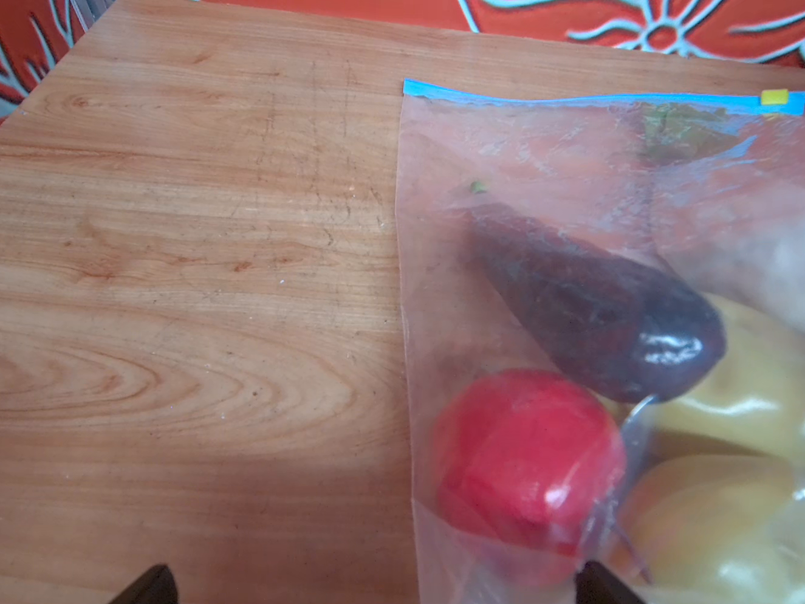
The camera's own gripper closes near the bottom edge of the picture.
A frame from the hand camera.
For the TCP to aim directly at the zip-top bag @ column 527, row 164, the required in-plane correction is 102 mm right and 69 mm up.
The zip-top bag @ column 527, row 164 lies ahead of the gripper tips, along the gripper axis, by 222 mm.
